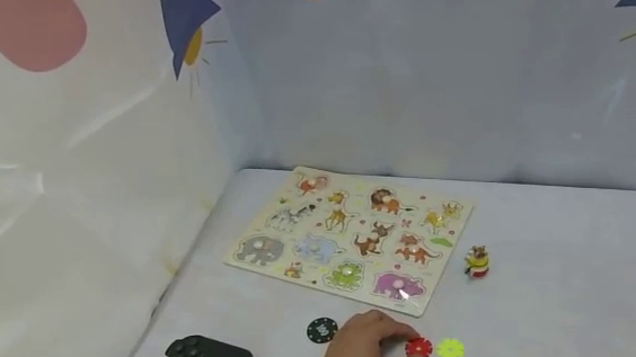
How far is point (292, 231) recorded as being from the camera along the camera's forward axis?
0.76 m

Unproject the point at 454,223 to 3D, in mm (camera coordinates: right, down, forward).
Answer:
(189, 68, 706)

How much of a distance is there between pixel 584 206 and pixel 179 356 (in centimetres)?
57.6

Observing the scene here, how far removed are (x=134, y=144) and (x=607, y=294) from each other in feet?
1.86

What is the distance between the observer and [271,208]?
80.1 centimetres

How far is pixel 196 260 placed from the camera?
2.494 feet

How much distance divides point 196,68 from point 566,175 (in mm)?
523

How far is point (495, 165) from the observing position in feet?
2.45

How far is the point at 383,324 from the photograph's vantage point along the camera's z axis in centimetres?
55.0

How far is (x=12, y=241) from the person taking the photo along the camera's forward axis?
1.622 ft

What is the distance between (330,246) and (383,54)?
0.29 meters

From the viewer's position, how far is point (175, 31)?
63.5 centimetres

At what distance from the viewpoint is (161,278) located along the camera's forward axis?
2.316ft

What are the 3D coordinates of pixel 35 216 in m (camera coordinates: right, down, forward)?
(-0.247, 0.041, 0.510)

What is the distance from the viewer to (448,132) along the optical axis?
28.95 inches

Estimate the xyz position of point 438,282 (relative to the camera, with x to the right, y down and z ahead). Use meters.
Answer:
(0.152, 0.146, 0.635)
